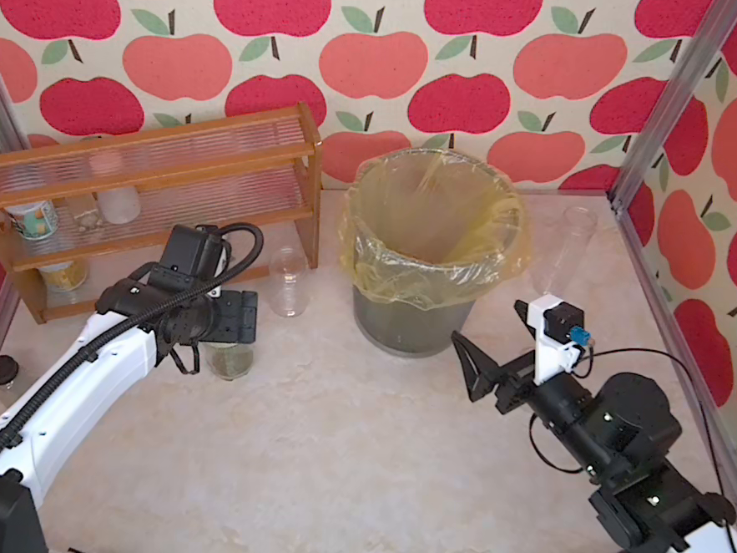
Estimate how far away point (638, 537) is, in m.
0.560
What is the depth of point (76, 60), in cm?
104.9
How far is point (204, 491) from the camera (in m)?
0.865
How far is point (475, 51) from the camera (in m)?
1.048
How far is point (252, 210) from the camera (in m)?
1.003
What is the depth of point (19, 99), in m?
1.095
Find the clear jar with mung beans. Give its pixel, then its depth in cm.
(288, 266), 99.3 cm
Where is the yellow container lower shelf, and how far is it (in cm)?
(68, 275), 102.3 cm
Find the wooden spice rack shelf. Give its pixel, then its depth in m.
(43, 213), 0.930 m
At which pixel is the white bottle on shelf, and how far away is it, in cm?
(119, 205), 97.1 cm
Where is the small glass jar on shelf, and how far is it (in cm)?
(91, 225), 96.4 cm
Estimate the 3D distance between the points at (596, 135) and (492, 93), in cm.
23.6
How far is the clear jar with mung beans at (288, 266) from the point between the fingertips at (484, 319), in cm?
35.6
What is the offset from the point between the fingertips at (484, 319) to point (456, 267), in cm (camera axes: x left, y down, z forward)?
2.4, -6.1, 4.0
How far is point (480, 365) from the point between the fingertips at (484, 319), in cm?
9.2
